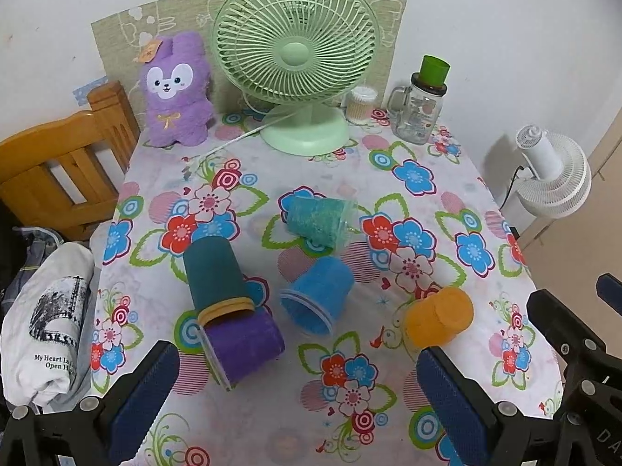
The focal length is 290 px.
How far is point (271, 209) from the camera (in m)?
0.428
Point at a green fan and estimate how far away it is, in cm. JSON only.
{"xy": [294, 36], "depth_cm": 26.1}
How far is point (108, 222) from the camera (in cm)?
62.7
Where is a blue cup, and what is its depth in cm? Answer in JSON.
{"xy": [315, 299], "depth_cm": 29.1}
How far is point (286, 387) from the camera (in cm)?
30.9
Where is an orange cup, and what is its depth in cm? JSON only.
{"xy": [436, 318], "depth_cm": 27.4}
